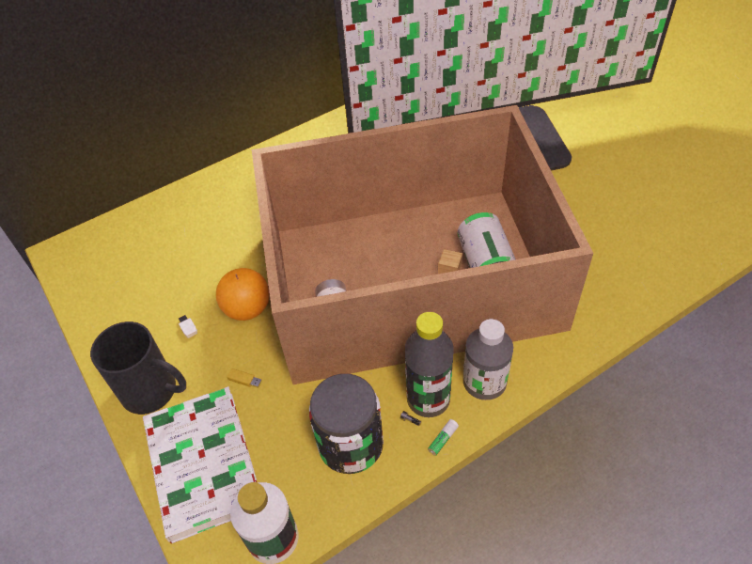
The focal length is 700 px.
What's the range from the camera to the battery at (x=443, y=437)?
[a] 3.26 meters [b] 0.89 meters [c] 1.70 meters [d] 0.46 meters
b
Range to the bottle at (x=487, y=361)?
[a] 0.86 meters [b] 1.25 meters [c] 1.80 meters [d] 0.60 meters
a
Camera distance of the book at (x=197, y=462)?
[a] 1.49 meters [b] 2.53 meters [c] 0.87 meters [d] 0.51 meters
c
Depth reading at the block at (x=449, y=261)?
[a] 1.04 meters [b] 2.22 meters
a
What's the camera's distance to point (x=268, y=305)?
[a] 1.05 meters [b] 0.25 meters [c] 0.12 meters [d] 0.51 meters
a
Estimate how far from the lens point (x=118, y=188) is.
[a] 0.70 meters [b] 1.17 meters
b
Could you check if point (x=240, y=419) is closer to the camera than 0.47 meters?
[a] No [b] Yes
a
